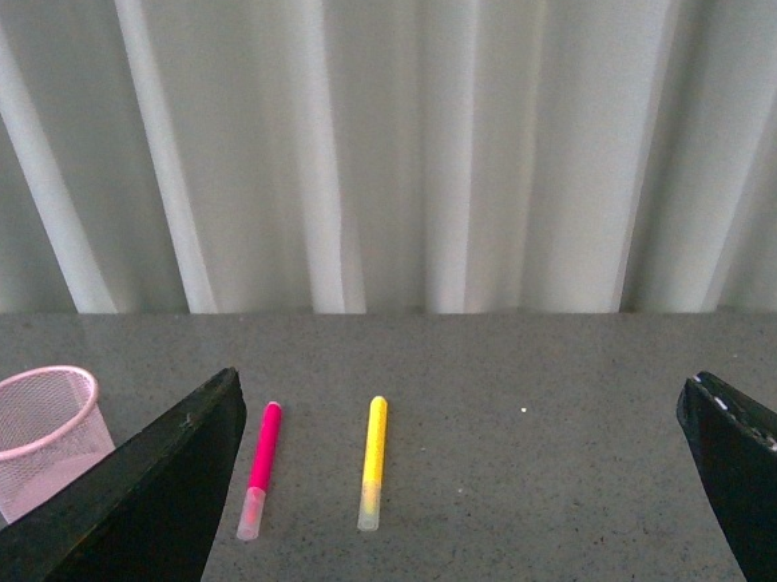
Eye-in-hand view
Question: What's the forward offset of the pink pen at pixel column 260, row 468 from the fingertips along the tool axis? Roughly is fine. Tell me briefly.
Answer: Around 21 centimetres to go.

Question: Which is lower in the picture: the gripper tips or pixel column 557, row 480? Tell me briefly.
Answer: In the picture, pixel column 557, row 480 appears lower than the gripper tips.

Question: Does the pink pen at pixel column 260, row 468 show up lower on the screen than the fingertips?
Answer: Yes.

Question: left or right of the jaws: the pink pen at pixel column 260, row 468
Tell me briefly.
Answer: Left!

